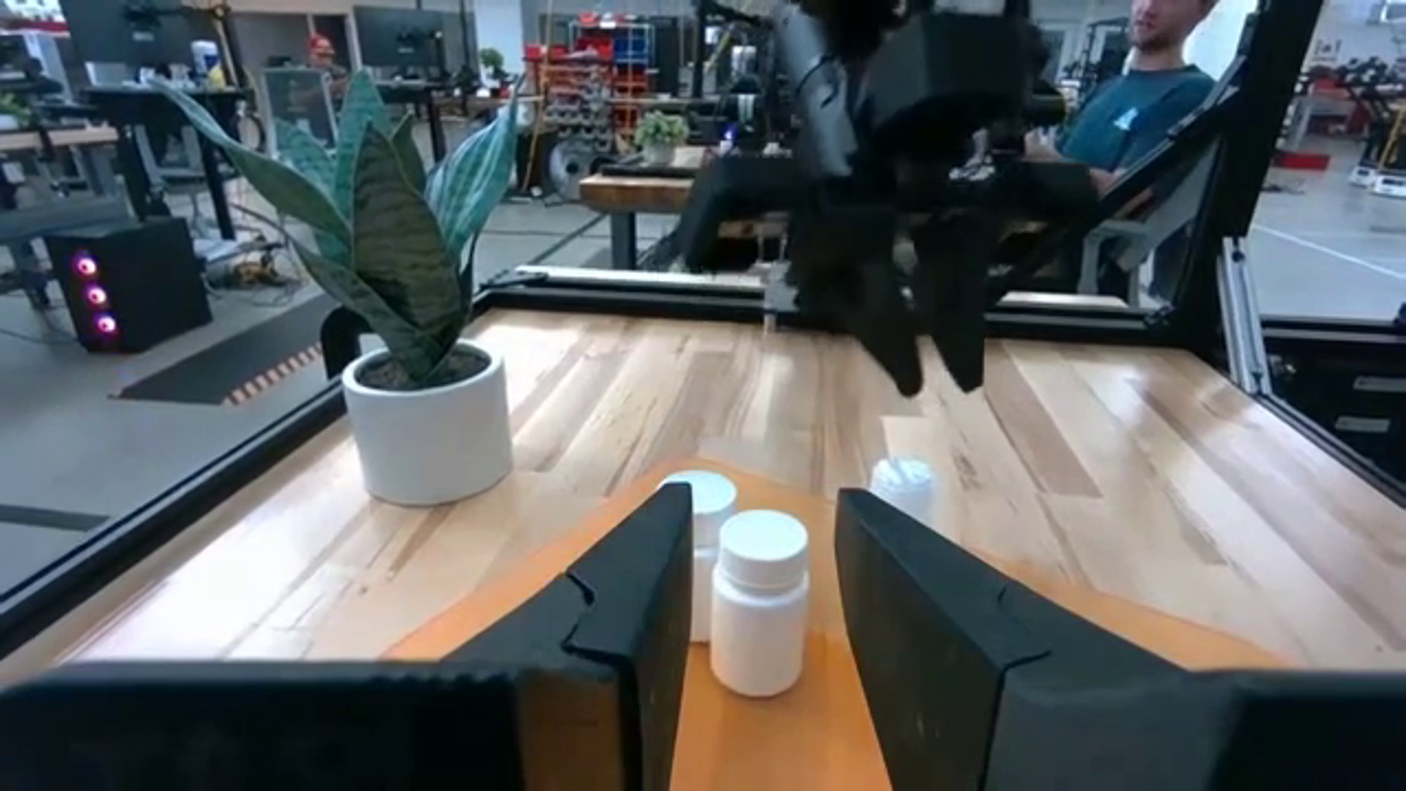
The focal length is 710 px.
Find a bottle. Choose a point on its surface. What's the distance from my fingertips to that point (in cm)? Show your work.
Where the fingertips would meet: at (774, 525), depth ≈ 11.0 cm
Bottle: at (763, 559), depth ≈ 27.7 cm
Ahead = object depth - fingertip depth = 27.7 - 11.0 = 16.7 cm
Right of the fingertips ≈ 1.1 cm
Down from the fingertips ≈ 4.2 cm
Distance = √(ahead² + right² + down²) = √(16.7² + 1.1² + 4.2²) = 17.3 cm
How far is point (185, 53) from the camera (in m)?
3.800
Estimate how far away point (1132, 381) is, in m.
0.640
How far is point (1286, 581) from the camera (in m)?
0.383
